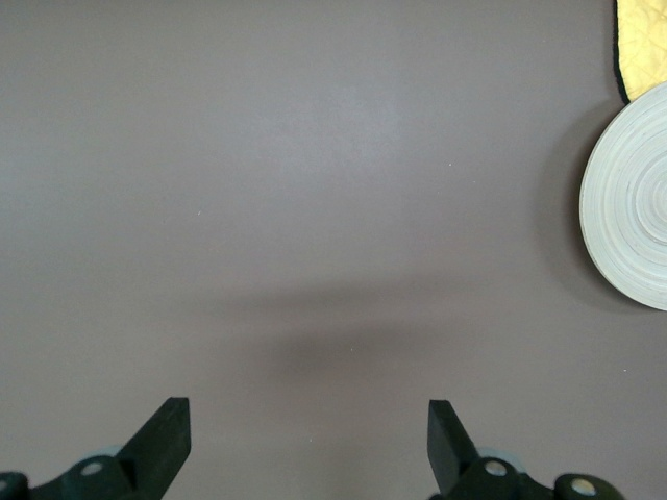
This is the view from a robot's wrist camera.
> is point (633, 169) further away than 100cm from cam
No.
